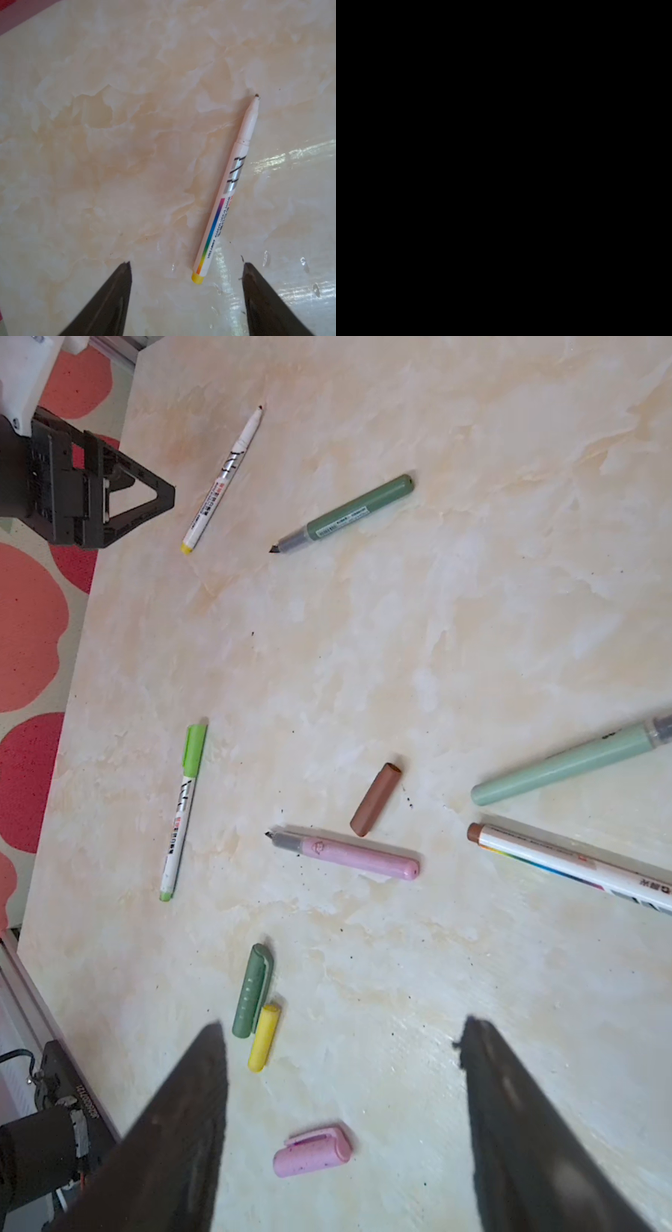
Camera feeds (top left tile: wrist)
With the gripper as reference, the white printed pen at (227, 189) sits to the right.
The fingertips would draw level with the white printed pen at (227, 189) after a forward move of 1.8in.
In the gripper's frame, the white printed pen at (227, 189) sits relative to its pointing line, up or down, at 0.6in up.
